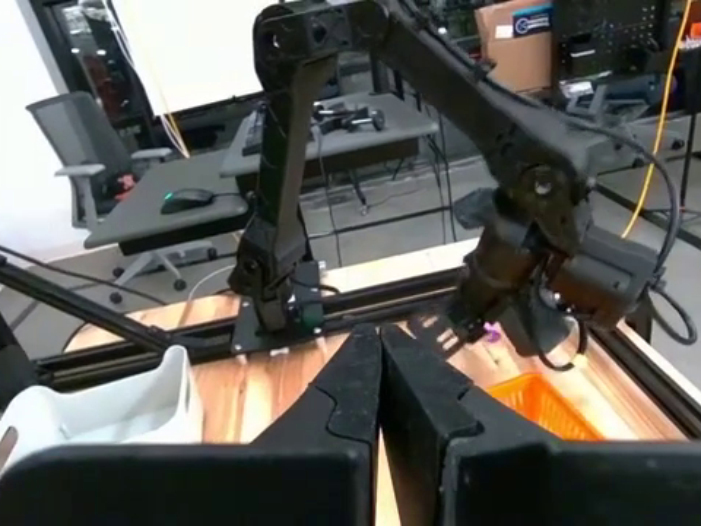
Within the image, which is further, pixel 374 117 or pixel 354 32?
pixel 374 117

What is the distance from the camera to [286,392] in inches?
21.87

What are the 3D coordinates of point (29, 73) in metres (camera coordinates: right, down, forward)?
(-2.116, -1.248, 3.026)

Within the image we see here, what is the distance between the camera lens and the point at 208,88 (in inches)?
113.72

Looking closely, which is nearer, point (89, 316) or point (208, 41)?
point (89, 316)

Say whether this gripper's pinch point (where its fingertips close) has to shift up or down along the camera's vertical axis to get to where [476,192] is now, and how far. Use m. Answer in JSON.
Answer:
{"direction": "up", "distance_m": 0.081}

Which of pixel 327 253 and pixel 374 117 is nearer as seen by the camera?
pixel 374 117

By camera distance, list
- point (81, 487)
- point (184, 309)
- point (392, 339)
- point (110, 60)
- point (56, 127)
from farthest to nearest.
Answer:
1. point (110, 60)
2. point (56, 127)
3. point (184, 309)
4. point (392, 339)
5. point (81, 487)

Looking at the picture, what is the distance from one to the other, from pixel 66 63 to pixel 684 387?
3.790 metres

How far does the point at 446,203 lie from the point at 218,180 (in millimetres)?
2116

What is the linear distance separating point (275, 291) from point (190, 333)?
157mm

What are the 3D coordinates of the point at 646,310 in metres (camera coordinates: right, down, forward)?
(0.334, 0.054, 0.540)

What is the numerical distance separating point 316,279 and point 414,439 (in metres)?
0.654

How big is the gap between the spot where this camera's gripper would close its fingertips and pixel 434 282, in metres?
0.581

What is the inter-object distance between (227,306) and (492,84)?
545 millimetres

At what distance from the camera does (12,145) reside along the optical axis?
2.894 meters

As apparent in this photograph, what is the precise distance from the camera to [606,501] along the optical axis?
0.116ft

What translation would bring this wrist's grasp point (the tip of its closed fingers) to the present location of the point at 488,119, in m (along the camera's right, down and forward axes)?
(0.098, -0.129, 0.256)

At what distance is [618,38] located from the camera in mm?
1940

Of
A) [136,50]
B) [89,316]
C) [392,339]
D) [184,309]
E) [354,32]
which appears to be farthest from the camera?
[136,50]

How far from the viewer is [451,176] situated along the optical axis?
3424 millimetres

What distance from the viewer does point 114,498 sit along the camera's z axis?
1.36 inches

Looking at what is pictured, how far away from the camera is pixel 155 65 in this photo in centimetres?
277.1

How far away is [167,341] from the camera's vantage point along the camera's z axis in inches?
24.37

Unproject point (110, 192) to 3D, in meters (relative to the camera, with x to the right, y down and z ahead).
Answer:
(-1.335, -0.394, 2.577)

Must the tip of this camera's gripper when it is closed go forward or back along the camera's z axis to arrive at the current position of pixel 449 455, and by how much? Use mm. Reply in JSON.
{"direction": "back", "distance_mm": 51}

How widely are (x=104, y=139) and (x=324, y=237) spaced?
4.569 feet
